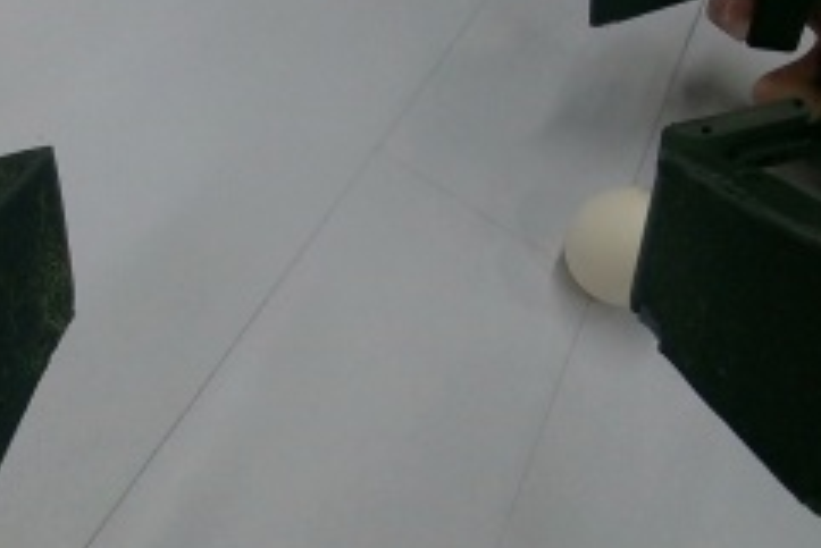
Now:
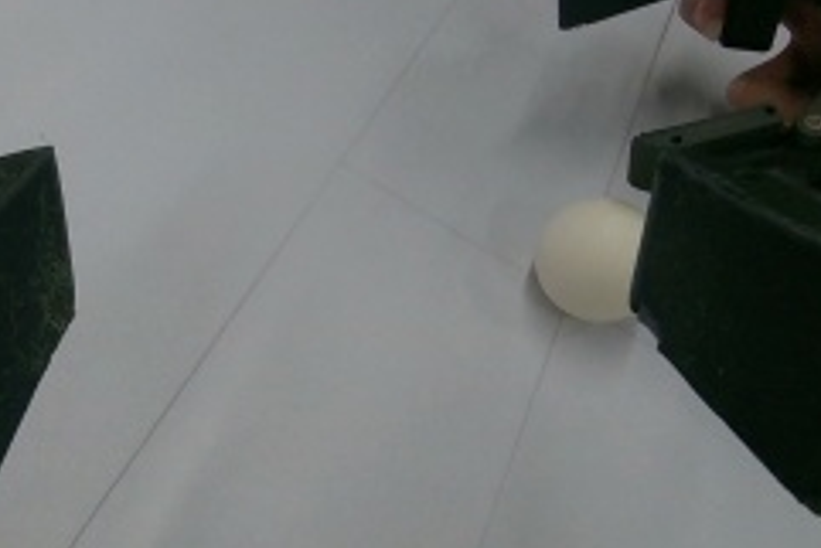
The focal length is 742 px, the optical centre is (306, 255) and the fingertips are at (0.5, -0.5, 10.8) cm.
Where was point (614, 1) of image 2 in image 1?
[643, 0]
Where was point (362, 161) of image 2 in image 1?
[394, 153]
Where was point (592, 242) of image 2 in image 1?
[620, 230]
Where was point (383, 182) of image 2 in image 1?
[416, 170]
